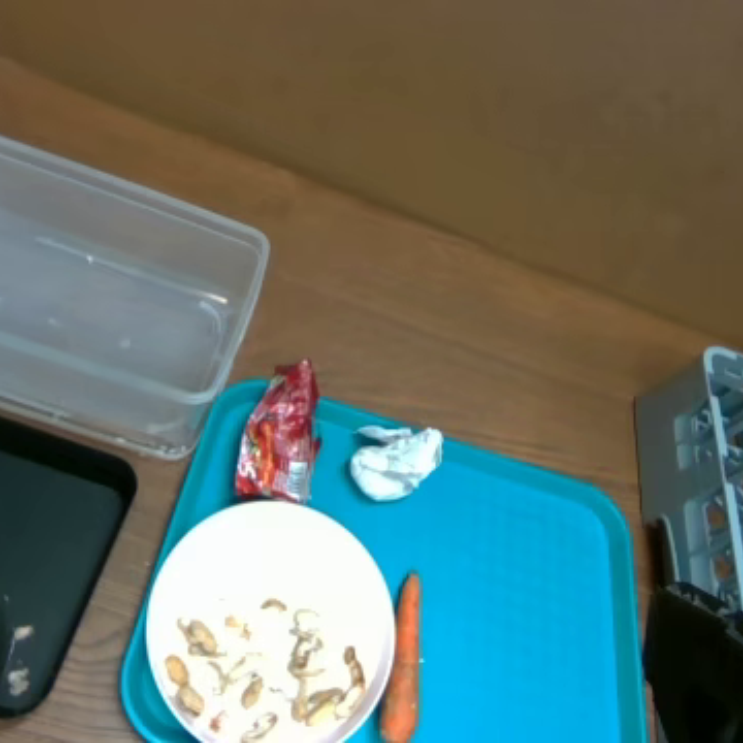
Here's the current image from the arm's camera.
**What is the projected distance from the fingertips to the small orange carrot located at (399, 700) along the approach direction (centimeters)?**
26 cm.

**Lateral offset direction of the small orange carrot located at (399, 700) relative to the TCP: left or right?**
Right, that's it.

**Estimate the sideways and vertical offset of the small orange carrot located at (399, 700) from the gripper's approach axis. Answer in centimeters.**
Move the gripper 5 cm right and 35 cm down.

